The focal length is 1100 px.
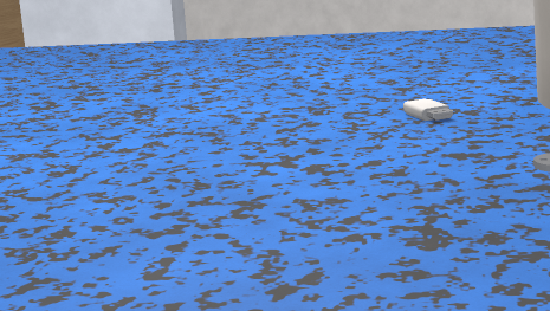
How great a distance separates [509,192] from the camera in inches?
20.15

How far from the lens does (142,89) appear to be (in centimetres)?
83.7

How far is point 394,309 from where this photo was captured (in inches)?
15.20

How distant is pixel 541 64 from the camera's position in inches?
26.79

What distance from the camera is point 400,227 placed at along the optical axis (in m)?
0.47

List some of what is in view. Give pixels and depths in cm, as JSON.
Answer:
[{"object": "plug", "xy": [427, 109], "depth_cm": 66.5}]
